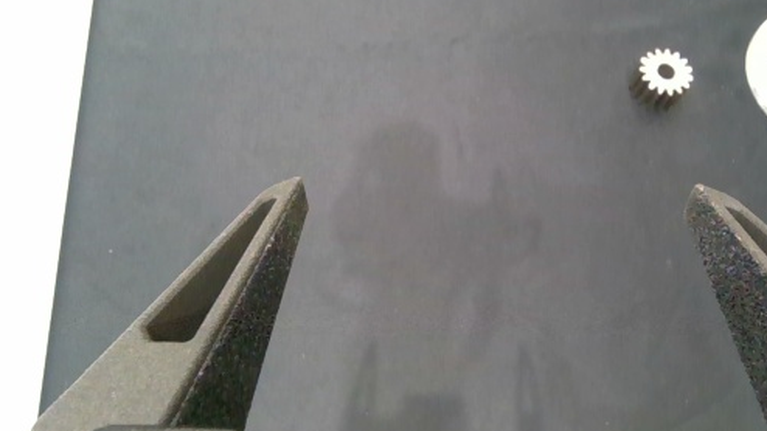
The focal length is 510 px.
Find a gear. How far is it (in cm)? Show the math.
Position in the image: (663, 75)
Edge pixels: (649, 105), (674, 53)
Size in pixels = sqrt((674 - 649)^2 + (105 - 53)^2) = 58 px
Actual size: about 4.5 cm
Distance = focal length * actual size / size in pixels = 510 * 4.5 / 58 = 39.6 cm
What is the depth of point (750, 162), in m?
0.41
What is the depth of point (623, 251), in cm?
37.8
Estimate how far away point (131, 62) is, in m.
0.40
